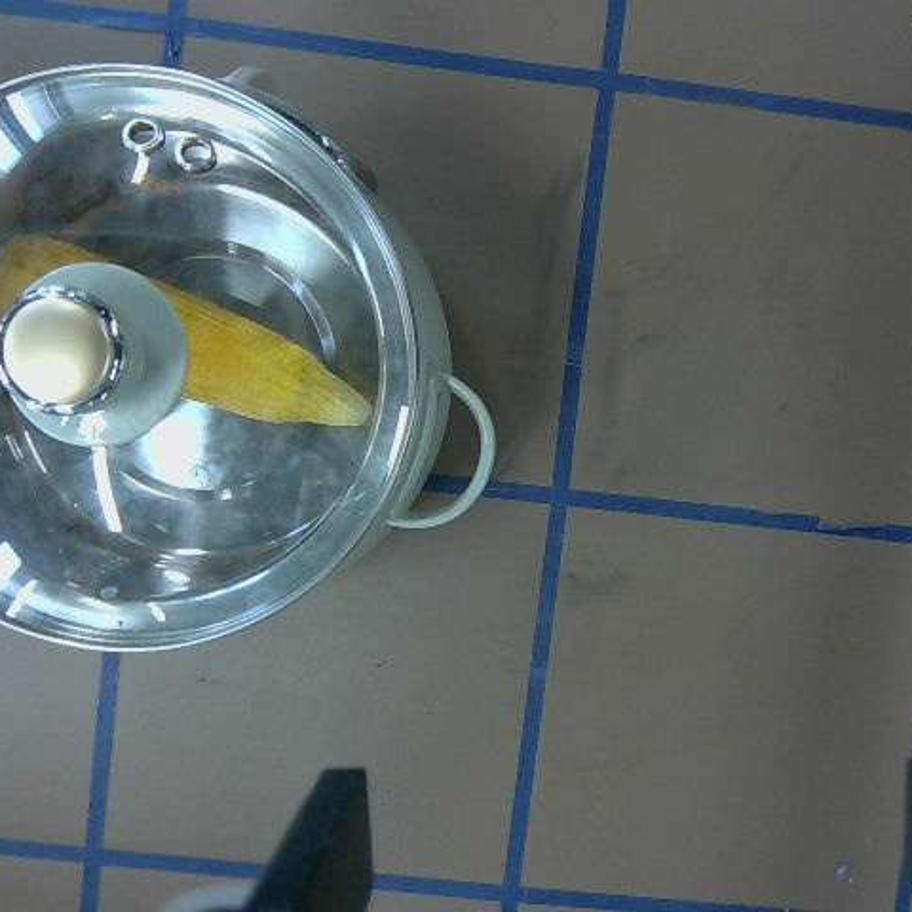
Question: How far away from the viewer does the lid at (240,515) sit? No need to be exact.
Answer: 43 cm

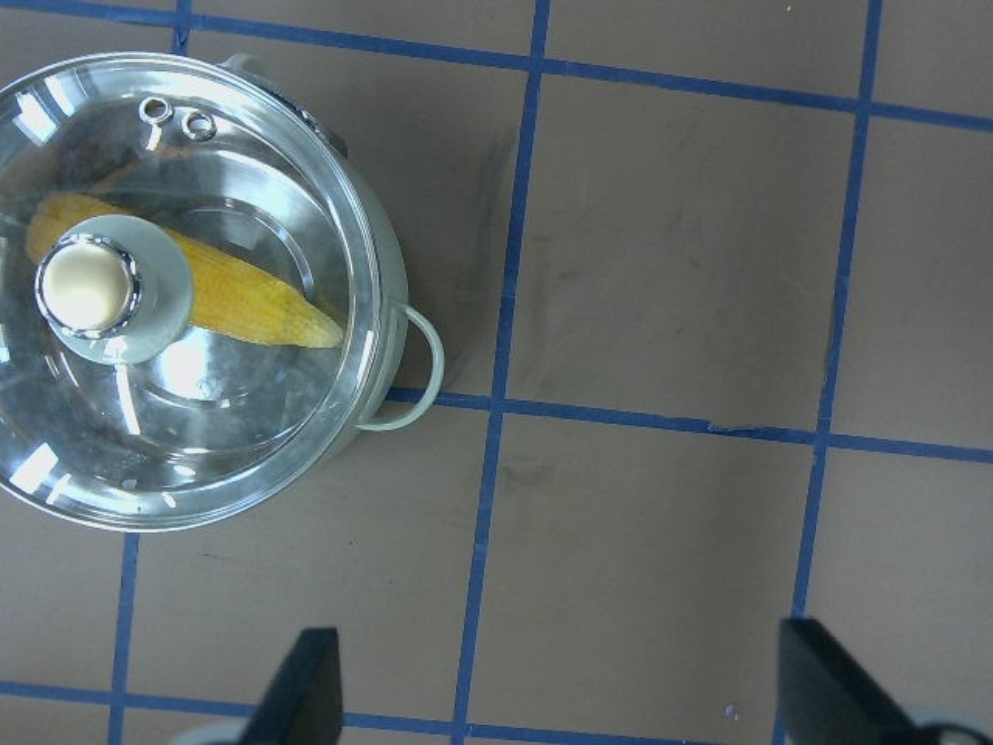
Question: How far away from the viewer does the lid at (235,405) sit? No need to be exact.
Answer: 43 cm

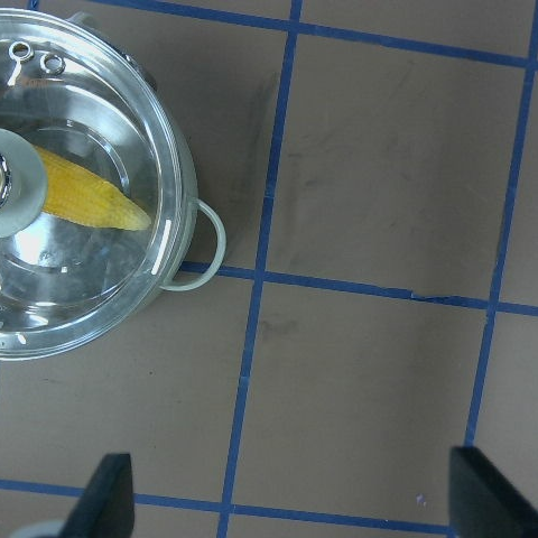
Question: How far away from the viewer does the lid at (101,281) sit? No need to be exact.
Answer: 42 cm

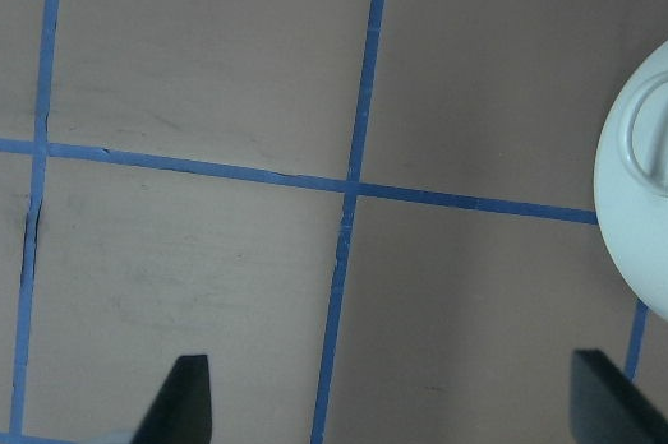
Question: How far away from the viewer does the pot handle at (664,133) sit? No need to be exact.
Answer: 35 cm

